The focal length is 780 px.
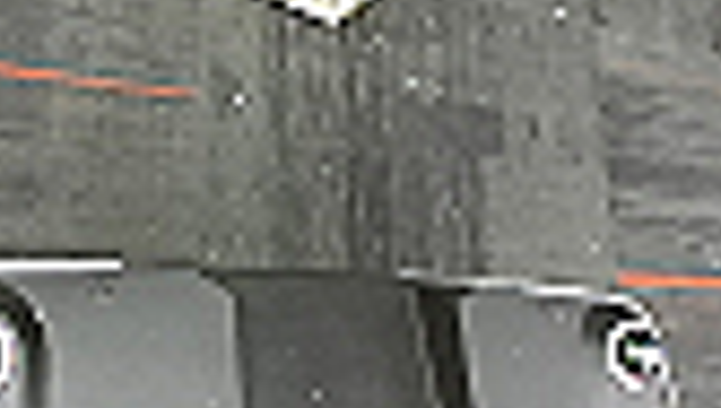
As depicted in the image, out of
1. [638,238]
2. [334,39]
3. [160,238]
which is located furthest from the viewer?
[638,238]

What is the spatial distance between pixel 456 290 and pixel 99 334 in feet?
0.97

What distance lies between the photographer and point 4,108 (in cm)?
72.3

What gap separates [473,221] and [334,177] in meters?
0.21

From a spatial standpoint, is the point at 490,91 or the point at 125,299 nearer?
the point at 125,299

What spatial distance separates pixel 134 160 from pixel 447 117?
0.43 m

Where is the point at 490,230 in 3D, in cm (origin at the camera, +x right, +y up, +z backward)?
(16.6, -3.5, -102.8)

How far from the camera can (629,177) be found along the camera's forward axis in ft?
3.92

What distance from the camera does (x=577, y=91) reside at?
117.4 centimetres

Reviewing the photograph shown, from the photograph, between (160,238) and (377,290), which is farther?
(160,238)

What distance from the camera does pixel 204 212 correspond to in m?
0.82

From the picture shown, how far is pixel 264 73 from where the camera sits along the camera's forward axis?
895 mm

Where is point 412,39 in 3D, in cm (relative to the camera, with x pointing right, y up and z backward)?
(6.5, 21.2, -102.8)

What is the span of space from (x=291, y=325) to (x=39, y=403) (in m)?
0.20

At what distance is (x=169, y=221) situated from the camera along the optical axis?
792 mm

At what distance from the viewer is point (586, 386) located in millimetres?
674

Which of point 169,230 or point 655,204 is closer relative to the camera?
point 169,230

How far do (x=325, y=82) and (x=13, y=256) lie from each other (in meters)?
0.42

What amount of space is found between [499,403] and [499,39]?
0.63m

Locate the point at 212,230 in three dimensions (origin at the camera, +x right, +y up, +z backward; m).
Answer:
(-0.157, -0.028, -0.817)

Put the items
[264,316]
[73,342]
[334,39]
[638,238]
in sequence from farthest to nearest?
[638,238] → [334,39] → [264,316] → [73,342]

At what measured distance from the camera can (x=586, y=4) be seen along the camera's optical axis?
1.23 m

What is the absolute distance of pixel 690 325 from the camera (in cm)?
119.7
